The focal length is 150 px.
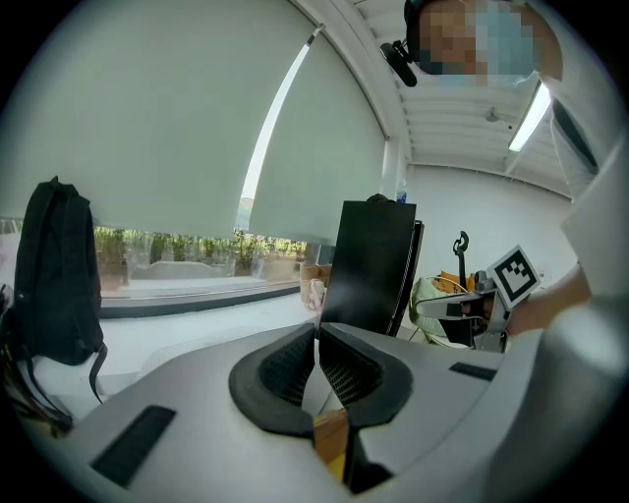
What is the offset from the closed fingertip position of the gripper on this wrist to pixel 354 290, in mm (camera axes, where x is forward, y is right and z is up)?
(574, 186, -141)

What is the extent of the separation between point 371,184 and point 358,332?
1.821m

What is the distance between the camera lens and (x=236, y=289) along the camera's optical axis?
2.581 ft

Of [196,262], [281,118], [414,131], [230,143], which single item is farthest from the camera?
[414,131]

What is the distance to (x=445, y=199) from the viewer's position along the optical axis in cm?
208.1

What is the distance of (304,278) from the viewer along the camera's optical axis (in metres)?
0.905

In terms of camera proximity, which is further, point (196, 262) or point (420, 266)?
point (420, 266)

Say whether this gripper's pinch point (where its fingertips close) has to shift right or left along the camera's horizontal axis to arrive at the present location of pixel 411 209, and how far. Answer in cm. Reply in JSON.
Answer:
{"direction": "right", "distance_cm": 40.2}

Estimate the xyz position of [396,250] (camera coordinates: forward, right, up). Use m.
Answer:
(0.582, 0.351, -0.001)

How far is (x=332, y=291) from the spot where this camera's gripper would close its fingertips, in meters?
0.668

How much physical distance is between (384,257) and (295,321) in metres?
0.530

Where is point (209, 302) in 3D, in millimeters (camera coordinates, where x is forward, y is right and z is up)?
(602, -496, -250)

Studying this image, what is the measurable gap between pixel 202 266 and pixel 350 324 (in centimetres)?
82.7

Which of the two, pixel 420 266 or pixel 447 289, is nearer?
pixel 447 289

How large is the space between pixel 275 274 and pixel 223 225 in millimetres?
621

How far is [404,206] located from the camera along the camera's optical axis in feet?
1.850

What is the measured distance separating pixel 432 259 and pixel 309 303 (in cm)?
253.9

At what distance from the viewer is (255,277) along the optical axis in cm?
97.4

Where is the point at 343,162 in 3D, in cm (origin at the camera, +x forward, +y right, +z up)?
(107.4, 23.7, 69.9)

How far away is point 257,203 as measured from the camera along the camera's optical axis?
2.059 ft

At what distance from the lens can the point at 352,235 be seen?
0.702 m

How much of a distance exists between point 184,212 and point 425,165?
3.542 m

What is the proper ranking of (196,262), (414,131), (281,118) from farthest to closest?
(414,131), (196,262), (281,118)

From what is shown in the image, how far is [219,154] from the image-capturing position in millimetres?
468

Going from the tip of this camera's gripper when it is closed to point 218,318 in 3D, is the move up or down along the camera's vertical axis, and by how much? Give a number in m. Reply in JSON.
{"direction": "down", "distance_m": 0.257}

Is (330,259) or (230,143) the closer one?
(230,143)

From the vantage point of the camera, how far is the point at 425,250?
230.5 cm
